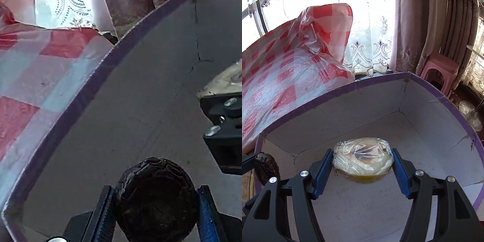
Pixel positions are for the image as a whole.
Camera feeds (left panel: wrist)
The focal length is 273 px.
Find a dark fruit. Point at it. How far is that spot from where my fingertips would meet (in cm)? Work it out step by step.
Where the fingertips would meet: pixel (157, 198), depth: about 13.1 cm
Dark fruit: pixel (156, 206), depth: about 10.6 cm
Ahead = object depth - fingertip depth = 10.6 - 13.1 = -2.5 cm
Right of the fingertips: about 0.0 cm
Down from the fingertips: about -0.3 cm
Straight-line distance = sqrt(ahead^2 + right^2 + down^2) = sqrt((-2.5)^2 + 0.0^2 + (-0.3)^2) = 2.5 cm
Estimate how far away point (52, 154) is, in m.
0.175
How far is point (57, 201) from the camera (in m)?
0.186
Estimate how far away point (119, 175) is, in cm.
26.5
